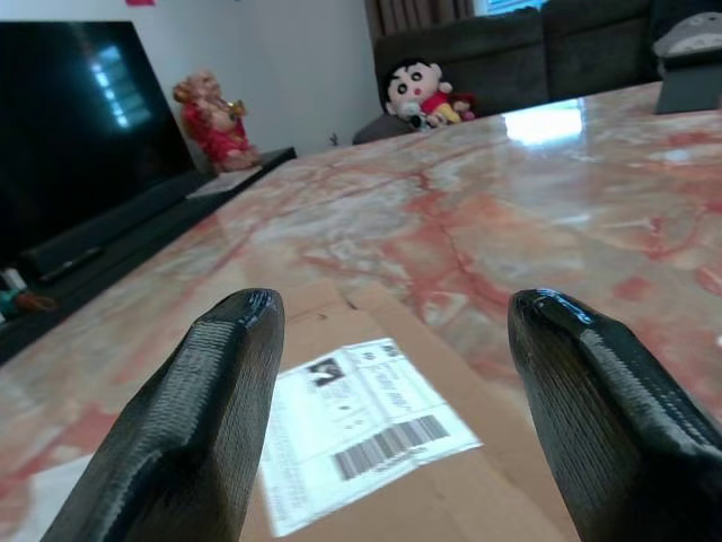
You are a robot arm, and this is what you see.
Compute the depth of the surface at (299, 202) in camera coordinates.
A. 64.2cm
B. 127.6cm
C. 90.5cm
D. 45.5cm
A.
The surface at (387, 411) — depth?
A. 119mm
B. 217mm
B.
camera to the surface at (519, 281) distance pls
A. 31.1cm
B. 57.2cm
A.
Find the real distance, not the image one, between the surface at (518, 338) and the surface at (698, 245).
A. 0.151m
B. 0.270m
B.
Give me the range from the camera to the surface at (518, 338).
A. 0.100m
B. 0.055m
A.
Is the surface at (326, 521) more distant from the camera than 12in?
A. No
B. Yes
A.
